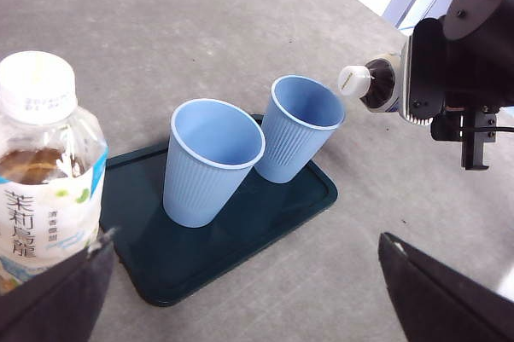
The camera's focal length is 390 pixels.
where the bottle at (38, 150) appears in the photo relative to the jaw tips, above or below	above
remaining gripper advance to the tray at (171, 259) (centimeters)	19.2
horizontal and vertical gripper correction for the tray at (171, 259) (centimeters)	left: 7.0, down: 14.4
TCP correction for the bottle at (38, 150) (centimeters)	left: 9.7, up: 0.9
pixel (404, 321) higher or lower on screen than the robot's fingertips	lower
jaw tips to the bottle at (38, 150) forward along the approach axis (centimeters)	6.4
